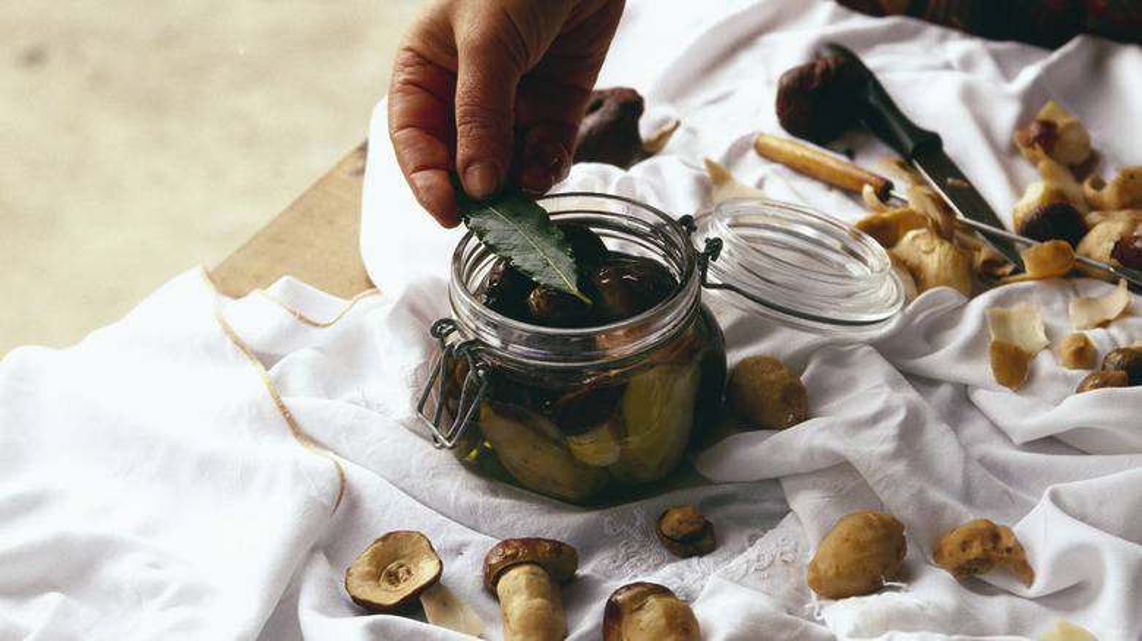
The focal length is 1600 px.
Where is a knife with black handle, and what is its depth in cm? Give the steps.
Pixel: (924, 154)
Edge pixels: (825, 46), (1021, 268)
Size in the image = sqrt((1021 - 825)^2 + (268 - 46)^2) = 296 px
True size ≈ 15.2 cm
Distance from the camera = focal length * true size / size in the image = 1600 * 15.2 / 296 = 82.2 cm
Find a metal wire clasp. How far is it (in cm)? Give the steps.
Pixel: (441, 387)
Edge pixels: (448, 448), (454, 321)
Size in the image = sqrt((454 - 448)^2 + (448 - 321)^2) = 127 px
True size ≈ 5.0 cm
Distance from the camera = focal length * true size / size in the image = 1600 * 5.0 / 127 = 63.0 cm
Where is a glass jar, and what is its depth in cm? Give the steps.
Pixel: (581, 372)
Edge pixels: (438, 445), (702, 290)
Size in the image = sqrt((702 - 438)^2 + (445 - 290)^2) = 306 px
True size ≈ 11.9 cm
Distance from the camera = focal length * true size / size in the image = 1600 * 11.9 / 306 = 62.2 cm
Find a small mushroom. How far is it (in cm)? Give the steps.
Pixel: (407, 583)
Edge pixels: (359, 555), (482, 624)
Size in the image = sqrt((482 - 359)^2 + (624 - 555)^2) = 141 px
True size ≈ 5.4 cm
Distance from the camera = focal length * true size / size in the image = 1600 * 5.4 / 141 = 61.3 cm
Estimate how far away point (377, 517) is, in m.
0.643
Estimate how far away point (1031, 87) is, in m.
0.875
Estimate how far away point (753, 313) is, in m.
0.712
